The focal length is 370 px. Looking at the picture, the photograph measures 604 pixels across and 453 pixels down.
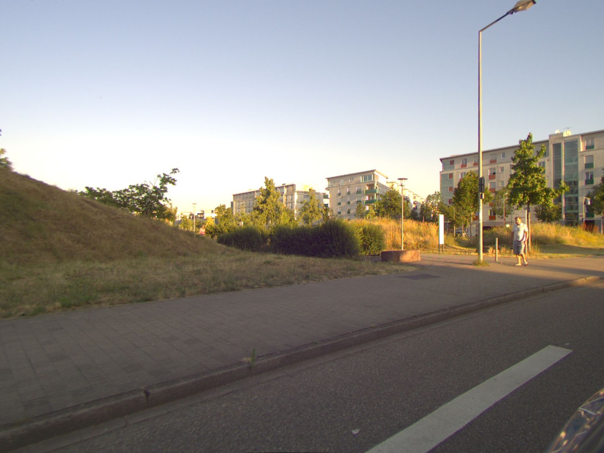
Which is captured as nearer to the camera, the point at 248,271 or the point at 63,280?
the point at 63,280

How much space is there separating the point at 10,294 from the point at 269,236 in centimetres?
1503

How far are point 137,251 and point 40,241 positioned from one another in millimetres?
3102

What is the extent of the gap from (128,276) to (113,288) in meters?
1.87

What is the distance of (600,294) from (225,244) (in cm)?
1483

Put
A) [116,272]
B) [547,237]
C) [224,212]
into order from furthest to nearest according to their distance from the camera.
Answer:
[224,212], [547,237], [116,272]

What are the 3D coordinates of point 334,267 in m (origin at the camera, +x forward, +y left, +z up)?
(11.07, -0.94, -1.16)

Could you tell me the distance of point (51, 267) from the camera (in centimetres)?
1052

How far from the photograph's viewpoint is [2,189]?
14.5 meters

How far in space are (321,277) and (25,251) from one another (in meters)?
9.61

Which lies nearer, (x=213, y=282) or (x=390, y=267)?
(x=213, y=282)

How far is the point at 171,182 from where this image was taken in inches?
793

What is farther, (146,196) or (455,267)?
(146,196)

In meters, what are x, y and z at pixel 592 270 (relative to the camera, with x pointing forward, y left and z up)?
(13.03, -9.83, -1.42)

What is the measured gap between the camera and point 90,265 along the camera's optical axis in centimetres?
1049

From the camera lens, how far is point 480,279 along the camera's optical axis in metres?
9.61

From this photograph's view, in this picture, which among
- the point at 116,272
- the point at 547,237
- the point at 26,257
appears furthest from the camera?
the point at 547,237

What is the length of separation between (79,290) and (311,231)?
11.5 meters

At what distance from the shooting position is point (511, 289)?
8.11 meters

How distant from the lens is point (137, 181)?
23.7 m

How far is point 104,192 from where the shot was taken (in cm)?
2626

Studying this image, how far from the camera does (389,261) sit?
13812 millimetres

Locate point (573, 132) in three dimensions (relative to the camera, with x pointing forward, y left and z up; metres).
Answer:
(69.69, -49.36, 16.45)
